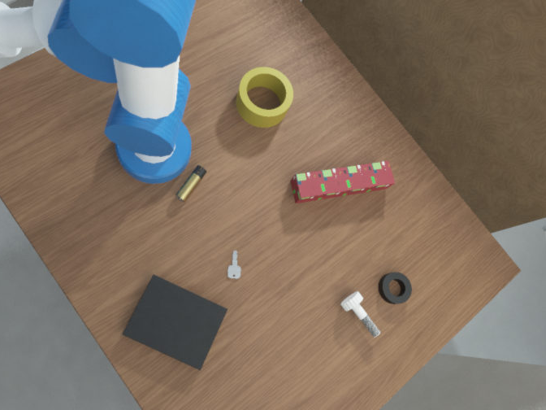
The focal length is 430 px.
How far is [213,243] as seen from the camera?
76.4cm

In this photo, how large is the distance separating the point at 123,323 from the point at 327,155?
0.484m

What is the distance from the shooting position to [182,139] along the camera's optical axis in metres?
0.765

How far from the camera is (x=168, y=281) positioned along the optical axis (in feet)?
2.333

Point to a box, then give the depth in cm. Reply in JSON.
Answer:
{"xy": [175, 322], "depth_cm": 69.7}

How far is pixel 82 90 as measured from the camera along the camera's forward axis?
0.787 m

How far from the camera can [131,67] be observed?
0.465m

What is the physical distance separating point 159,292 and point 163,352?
0.095 m

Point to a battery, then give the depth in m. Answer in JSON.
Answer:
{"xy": [191, 183], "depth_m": 0.762}

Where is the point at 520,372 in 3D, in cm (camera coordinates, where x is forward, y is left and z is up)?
(104.5, -58.5, -39.8)

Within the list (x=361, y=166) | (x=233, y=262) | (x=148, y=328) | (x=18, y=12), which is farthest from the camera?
(x=361, y=166)

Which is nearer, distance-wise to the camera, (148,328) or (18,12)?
(18,12)

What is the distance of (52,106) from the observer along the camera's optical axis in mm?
767

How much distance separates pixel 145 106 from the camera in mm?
546

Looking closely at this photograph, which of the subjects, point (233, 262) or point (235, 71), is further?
point (235, 71)

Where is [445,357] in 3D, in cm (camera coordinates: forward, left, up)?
(135.5, -53.3, -47.1)

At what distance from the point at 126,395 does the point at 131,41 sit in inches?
51.71

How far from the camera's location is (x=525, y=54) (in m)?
0.901

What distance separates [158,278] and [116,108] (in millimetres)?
284
